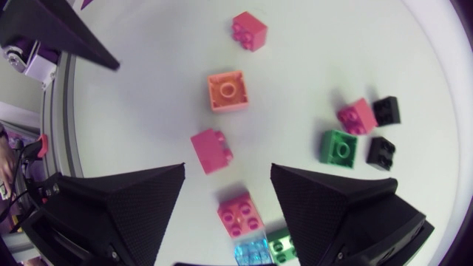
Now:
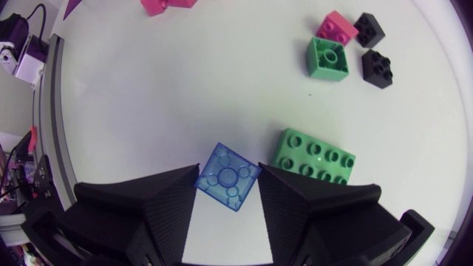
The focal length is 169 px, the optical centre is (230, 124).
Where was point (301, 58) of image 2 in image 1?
[317, 141]
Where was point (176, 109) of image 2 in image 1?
[196, 171]
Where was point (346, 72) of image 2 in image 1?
[350, 166]
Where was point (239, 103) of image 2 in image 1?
[252, 177]
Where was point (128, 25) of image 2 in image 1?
[150, 54]
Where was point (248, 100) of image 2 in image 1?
[261, 175]
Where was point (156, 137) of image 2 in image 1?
hidden
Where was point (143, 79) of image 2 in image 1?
[165, 130]
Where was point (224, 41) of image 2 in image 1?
[249, 110]
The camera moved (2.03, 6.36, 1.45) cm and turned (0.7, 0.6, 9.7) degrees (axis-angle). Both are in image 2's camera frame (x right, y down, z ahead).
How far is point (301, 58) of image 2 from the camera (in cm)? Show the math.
Same point in image 1: (317, 141)
Lens distortion: too large to triangulate
Depth ≈ 13.6 cm
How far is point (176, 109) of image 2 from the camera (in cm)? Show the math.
Same point in image 1: (196, 171)
Lens distortion: small
Corrected for the turn = (196, 171) rotated by (-0.7, -0.6, -9.7) degrees = (203, 179)
Shift in y = 179 − 109 = 70 px
Pixels from centre = 179 − 124 = 55 px
Depth = (focal length × move down − pixels from centre × move ahead) ÷ shift = (169 × 6.36 − 55 × 1.45) ÷ 70 = (1074.84 − 79.75) ÷ 70 = 995.09 ÷ 70 = 14.2 cm
